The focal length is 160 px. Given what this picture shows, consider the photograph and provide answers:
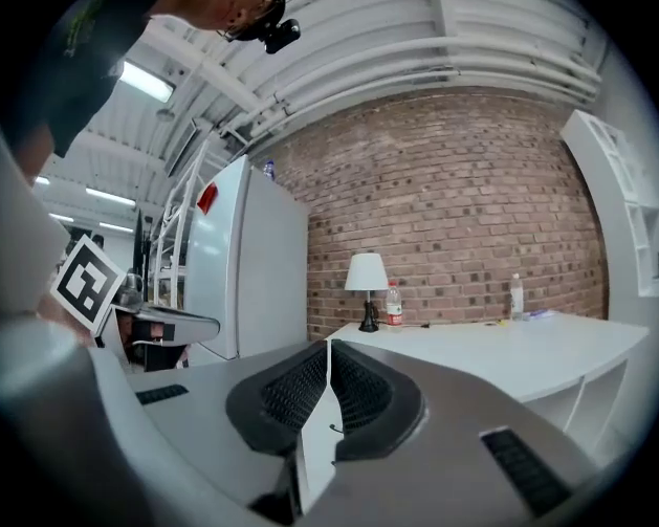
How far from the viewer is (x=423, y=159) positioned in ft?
2.531

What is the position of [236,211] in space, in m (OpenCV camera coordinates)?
(-0.350, -0.197, 0.527)

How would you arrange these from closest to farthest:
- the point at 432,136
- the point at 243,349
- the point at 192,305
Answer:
the point at 243,349
the point at 192,305
the point at 432,136

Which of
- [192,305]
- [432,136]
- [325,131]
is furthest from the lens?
[325,131]

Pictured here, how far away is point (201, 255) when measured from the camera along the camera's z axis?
1.961 ft

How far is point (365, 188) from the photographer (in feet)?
3.038

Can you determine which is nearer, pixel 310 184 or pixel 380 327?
pixel 380 327

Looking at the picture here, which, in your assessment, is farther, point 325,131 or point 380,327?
point 325,131

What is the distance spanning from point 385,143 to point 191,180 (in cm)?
131.2

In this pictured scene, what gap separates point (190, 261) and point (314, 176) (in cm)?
100.5

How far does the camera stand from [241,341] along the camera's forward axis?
0.511 m

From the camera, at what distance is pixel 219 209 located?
566 mm

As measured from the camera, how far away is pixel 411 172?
0.803 meters

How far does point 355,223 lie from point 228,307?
78.3 centimetres

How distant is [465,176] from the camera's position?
65.7cm

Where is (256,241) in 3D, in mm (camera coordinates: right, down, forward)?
(-305, -92, 618)

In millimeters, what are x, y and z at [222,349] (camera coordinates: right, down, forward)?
(-387, 311, 466)

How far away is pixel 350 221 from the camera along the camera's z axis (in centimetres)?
94.8

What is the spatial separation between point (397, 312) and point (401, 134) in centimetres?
112.9

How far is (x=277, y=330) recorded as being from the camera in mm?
693

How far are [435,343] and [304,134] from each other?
1.810 meters

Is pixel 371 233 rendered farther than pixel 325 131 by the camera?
No

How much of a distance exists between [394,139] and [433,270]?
89.2 cm
